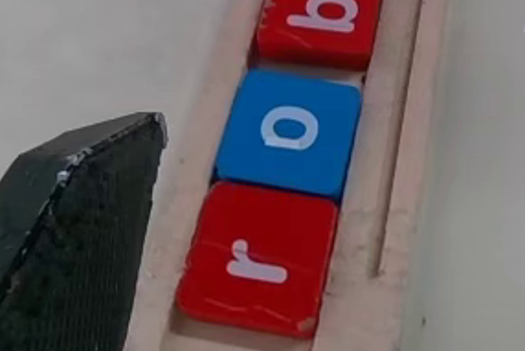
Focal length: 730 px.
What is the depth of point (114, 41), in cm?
19.5
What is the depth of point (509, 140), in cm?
18.5
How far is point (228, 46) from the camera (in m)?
0.196
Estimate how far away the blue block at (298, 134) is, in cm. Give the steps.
Physical span ~ 3.1 cm
Edges: (227, 121), (352, 144)
Apparent span = sqrt((352 - 227)**2 + (144 - 121)**2) = 127 px
Depth = focal length * physical span / apparent span = 730 * 3.1 / 127 = 17.8 cm
